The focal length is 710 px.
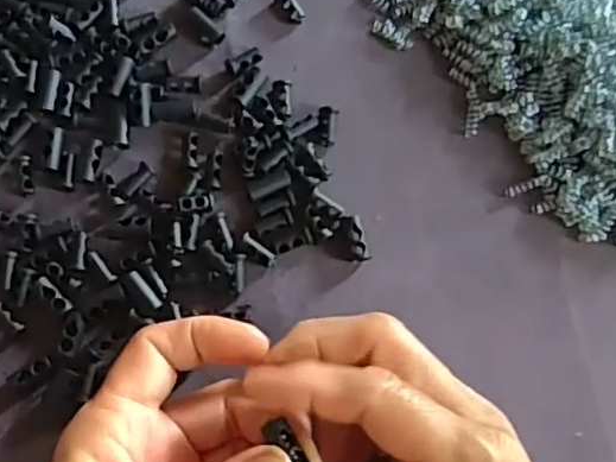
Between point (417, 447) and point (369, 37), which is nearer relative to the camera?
point (417, 447)

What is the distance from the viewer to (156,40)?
0.297m

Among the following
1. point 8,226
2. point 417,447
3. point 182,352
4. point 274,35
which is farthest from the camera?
point 274,35

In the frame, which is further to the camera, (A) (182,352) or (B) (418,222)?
(B) (418,222)

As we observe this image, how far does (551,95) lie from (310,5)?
0.353 feet

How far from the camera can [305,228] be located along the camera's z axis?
0.932 feet

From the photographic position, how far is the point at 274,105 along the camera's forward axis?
0.973ft

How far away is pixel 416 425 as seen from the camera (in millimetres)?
210

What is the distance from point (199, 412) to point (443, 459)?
0.082m

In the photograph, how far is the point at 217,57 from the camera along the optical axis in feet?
0.996

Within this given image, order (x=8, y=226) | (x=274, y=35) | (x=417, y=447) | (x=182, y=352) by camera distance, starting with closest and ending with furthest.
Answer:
(x=417, y=447) → (x=182, y=352) → (x=8, y=226) → (x=274, y=35)

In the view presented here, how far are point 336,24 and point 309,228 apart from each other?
3.70 inches

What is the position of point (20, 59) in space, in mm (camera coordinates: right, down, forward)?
(-122, -73, 289)

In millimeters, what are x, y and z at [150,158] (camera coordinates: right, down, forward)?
(-66, -30, 289)

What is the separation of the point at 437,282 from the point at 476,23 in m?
0.109

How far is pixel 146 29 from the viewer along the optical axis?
11.71 inches

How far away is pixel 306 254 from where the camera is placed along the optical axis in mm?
286

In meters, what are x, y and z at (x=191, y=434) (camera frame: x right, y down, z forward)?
(-0.040, 0.069, 0.239)

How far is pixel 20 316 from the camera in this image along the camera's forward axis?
0.880 feet

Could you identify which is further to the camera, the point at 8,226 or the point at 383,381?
the point at 8,226

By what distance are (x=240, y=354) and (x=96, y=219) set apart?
92 millimetres

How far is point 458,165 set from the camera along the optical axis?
0.992 feet

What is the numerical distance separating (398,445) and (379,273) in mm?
90
